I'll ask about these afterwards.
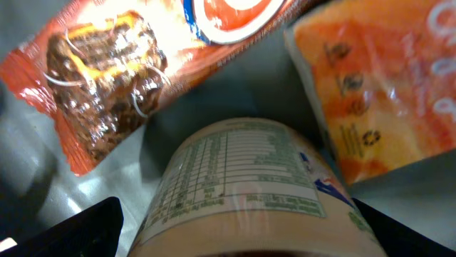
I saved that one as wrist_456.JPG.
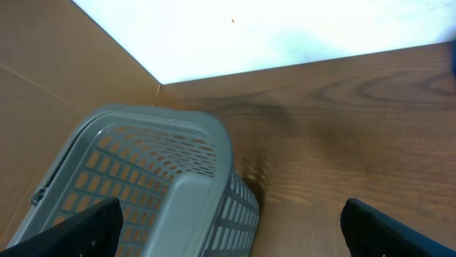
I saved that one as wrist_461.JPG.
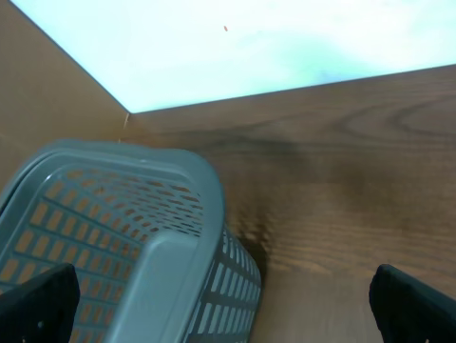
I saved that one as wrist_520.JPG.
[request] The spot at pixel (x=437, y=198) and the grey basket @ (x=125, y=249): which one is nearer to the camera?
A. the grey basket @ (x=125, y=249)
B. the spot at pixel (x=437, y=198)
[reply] B. the spot at pixel (x=437, y=198)
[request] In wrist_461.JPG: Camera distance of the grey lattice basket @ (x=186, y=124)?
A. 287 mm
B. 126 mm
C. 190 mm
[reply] A. 287 mm
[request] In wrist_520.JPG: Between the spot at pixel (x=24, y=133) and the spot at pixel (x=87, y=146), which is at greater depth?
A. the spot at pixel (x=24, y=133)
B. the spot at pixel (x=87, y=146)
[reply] A. the spot at pixel (x=24, y=133)
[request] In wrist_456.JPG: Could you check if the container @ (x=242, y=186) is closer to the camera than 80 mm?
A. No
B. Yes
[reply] B. Yes
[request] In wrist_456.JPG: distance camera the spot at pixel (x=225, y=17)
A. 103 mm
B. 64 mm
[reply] B. 64 mm
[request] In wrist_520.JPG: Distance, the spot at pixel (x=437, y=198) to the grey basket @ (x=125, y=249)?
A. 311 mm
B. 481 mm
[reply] B. 481 mm
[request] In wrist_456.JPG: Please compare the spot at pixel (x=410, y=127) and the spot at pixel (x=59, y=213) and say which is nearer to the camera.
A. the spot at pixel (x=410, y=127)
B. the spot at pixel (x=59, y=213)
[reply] A. the spot at pixel (x=410, y=127)
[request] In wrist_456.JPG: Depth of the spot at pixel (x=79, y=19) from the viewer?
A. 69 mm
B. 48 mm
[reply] A. 69 mm
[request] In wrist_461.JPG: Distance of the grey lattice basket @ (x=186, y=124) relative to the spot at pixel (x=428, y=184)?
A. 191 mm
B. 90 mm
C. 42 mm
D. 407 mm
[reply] D. 407 mm
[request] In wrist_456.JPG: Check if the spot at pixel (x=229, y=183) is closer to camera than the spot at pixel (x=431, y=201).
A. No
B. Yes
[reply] B. Yes
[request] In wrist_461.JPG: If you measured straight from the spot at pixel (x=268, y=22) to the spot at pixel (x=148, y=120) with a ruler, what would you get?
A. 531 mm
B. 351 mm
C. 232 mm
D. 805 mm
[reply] B. 351 mm
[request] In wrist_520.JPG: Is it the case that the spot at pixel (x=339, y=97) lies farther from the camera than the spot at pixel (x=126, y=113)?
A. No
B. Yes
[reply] A. No
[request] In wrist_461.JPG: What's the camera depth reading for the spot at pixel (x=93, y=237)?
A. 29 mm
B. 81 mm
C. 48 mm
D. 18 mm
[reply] B. 81 mm
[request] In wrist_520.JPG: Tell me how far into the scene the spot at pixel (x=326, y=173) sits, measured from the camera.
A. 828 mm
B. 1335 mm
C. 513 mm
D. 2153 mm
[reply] C. 513 mm
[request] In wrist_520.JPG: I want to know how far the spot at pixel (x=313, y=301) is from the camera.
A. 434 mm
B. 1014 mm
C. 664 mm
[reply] A. 434 mm
